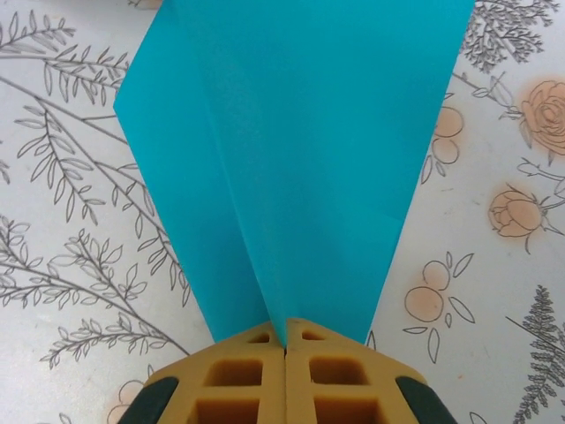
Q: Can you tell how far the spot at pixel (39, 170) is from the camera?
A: The camera is 4.1 inches from the spot at pixel (39, 170).
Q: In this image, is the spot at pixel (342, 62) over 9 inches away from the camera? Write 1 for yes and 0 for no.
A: 0
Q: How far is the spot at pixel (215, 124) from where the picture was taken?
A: Estimated at 4.3 inches.
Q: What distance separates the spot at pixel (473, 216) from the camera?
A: Somewhere near 4.5 inches.
